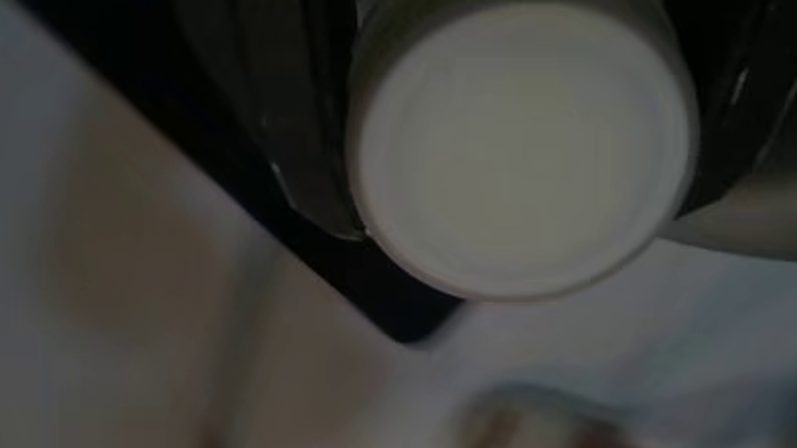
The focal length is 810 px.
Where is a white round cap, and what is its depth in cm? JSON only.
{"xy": [524, 138], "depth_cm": 7.6}
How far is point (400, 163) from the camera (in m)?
0.078
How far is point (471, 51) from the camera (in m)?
0.070
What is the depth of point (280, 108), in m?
0.076
